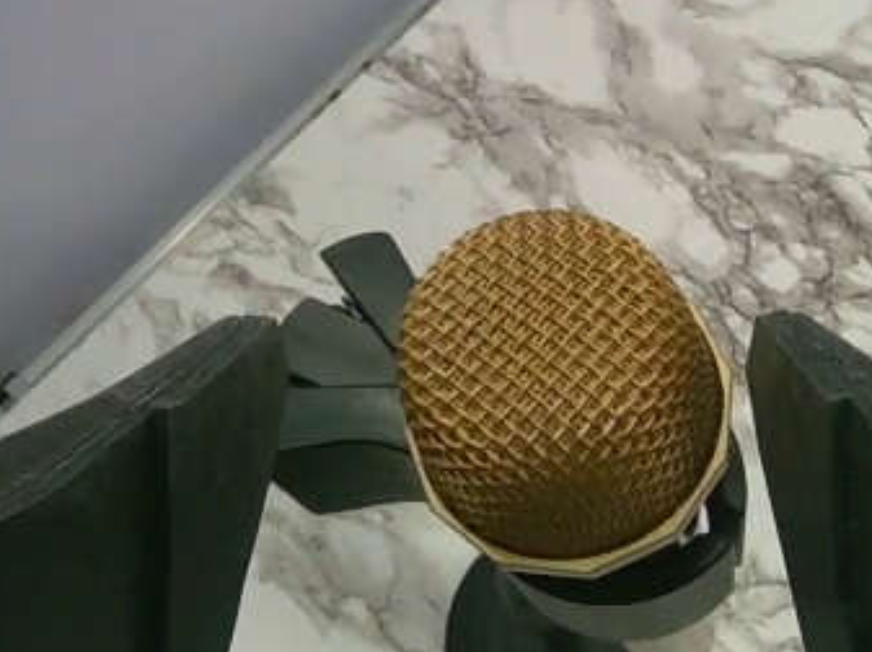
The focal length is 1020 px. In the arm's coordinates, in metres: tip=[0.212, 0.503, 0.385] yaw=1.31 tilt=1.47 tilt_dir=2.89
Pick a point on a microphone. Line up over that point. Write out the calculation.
Microphone: at (557, 410)
Going straight down, the gripper lands at: (513, 341)
Gap right in the image ≈ 0.008 m
Gap up in the image ≈ -0.017 m
Image right, in the arm's axes = (cos(yaw), sin(yaw)) = (cos(1.31), sin(1.31)) = (0.258, 0.966)
Image up, in the arm's axes = (-sin(yaw), cos(yaw)) = (-0.966, 0.258)
Move = gap right * image right + gap up * image up = 0.008 * (0.258, 0.966) + (-0.017) * (-0.966, 0.258) = (0.018, 0.003) m
New position = tip + move = (0.212, 0.503) + (0.018, 0.003) = (0.230, 0.506) m
Length of the move = sqrt(0.018^2 + 0.003^2) = 0.018 m
Lined up before moving (within 0.02 m)? 0.018 < 0.02, so yes
